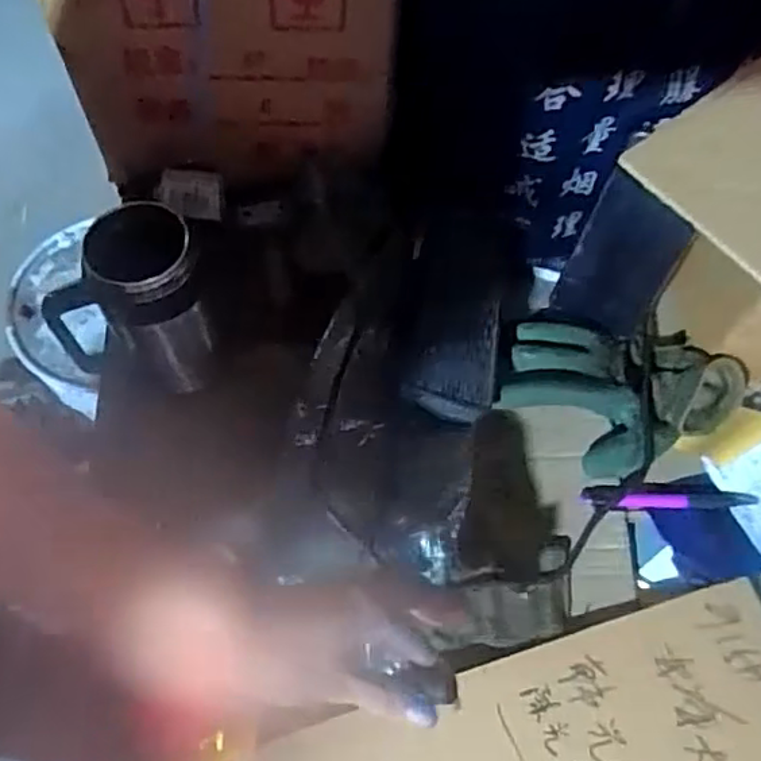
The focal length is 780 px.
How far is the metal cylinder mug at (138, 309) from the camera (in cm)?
59.2
